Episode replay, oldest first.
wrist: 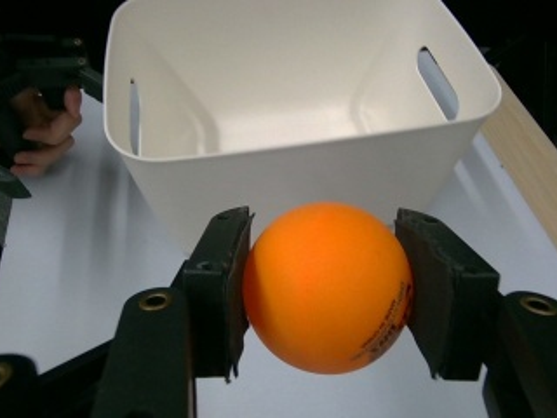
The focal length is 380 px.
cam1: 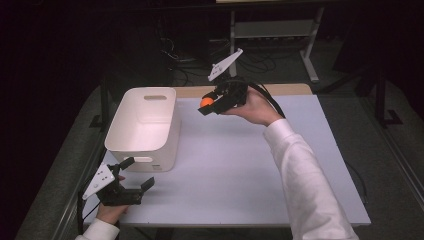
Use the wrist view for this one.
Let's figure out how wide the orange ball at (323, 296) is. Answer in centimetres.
Approximately 3.8 centimeters

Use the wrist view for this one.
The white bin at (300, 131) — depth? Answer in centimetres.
Approximately 43.0 centimeters

